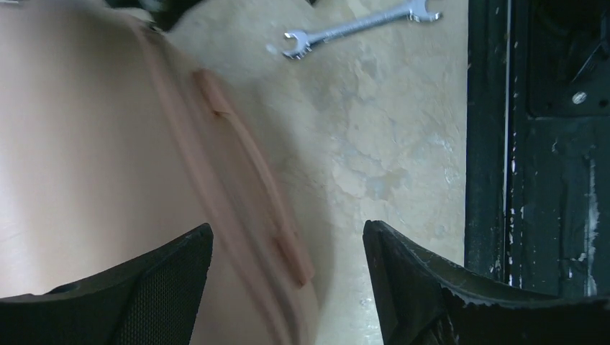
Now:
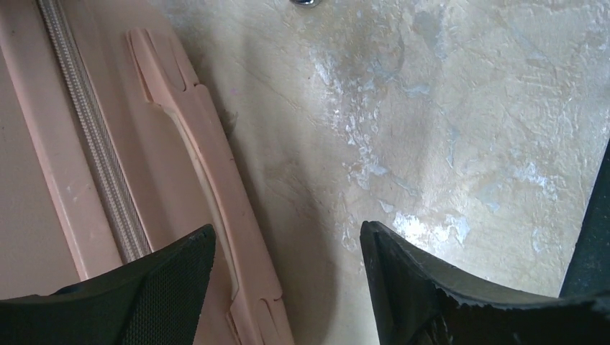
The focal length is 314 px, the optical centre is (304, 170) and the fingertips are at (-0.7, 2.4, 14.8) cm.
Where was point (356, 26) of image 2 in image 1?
[328, 70]
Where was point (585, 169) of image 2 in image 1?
[460, 132]
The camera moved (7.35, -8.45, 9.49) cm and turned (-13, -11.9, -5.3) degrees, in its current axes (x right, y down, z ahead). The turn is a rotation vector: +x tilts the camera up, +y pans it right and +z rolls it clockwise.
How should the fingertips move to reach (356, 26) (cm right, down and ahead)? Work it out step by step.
Match in image 1: (328, 70)
Lens distortion: small
With the camera's turn undone = (328, 70) rotated by (13, 11.9, 5.3) degrees = (417, -17)
Parallax in x = 417 - 356 = 61 px
Pixels from centre = 417 - 304 = 113 px
Depth = (focal length · move right - pixels from centre · move ahead) / parallax = (314 · 7.35 - 113 · 9.49) / 61 = (2307.9 - 1072.37) / 61 = 1235.53 / 61 = 20.3 cm
Right of the camera = (x - centre x) · depth / focal length = (356 - 304) · 20.3 / 314 = 3.4 cm
Down from the camera = (y - centre y) · depth / focal length = (26 - 170) · 20.3 / 314 = -9.3 cm
From the fingertips = (right, down, depth) - fingertips = (3.4, -9.3, 20.3) - (-0.7, 2.4, 14.8) = (4.1, -11.7, 5.5) cm
Would the fingertips close on that exact spot? no
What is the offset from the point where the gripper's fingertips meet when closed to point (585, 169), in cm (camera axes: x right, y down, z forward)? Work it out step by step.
Match in image 1: (460, 132)
Lens distortion: small
With the camera's turn undone = (460, 132) rotated by (13, 11.9, 5.3) degrees = (572, 66)
Parallax in y = 66 - 169 = -103 px
Pixels from centre = 66 - 170 = -104 px
Depth = (focal length · move down - pixels from centre · move ahead) / parallax = (314 · (-8.45) - (-104) · 9.49) / (-103) = (-2653.3 - (-986.96)) / (-103) = -1666.34 / (-103) = 16.2 cm
Right of the camera ≈ 14.9 cm
Down from the camera ≈ 0.0 cm
From the fingertips = (right, down, depth) - fingertips = (14.9, 0.0, 16.2) - (-0.7, 2.4, 14.8) = (15.6, -2.4, 1.4) cm
Would the fingertips close on that exact spot? no
